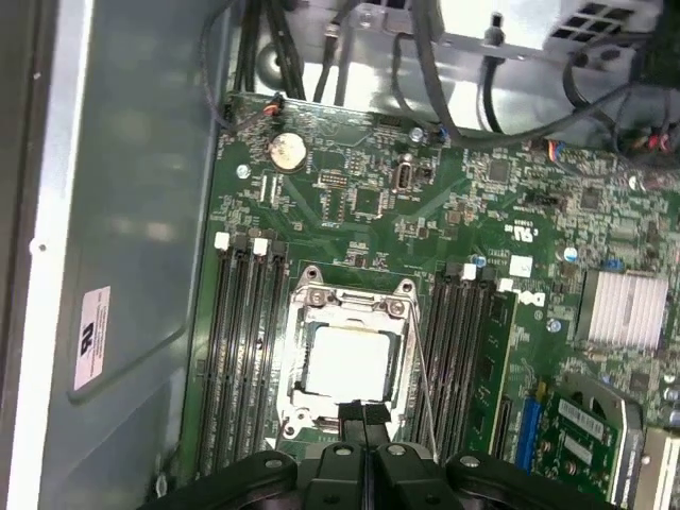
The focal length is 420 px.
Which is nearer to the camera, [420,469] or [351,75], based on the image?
[420,469]

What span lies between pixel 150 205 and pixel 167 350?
0.266 ft

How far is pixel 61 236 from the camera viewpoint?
9.3 centimetres

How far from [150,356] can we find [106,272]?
0.213 feet

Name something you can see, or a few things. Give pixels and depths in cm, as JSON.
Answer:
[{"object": "socketed cpu", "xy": [345, 362], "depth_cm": 24.3}, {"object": "metal-framed socket", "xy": [351, 303], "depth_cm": 24.3}]

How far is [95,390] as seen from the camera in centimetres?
14.0

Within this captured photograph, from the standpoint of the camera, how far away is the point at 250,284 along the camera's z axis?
24.2 cm

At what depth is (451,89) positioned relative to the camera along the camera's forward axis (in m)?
0.26

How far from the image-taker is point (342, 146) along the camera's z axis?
0.799 feet

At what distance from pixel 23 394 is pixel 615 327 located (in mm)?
280

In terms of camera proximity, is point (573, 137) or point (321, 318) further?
point (573, 137)

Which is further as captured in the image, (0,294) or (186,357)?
(186,357)

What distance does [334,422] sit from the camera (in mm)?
247

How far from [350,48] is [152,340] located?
0.654 feet

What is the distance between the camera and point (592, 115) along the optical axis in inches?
9.65

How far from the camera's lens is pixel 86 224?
0.12m

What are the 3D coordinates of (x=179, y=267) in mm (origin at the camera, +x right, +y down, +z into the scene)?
(-81, 3, 211)

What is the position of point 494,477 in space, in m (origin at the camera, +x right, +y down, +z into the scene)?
(0.038, 0.053, 0.102)
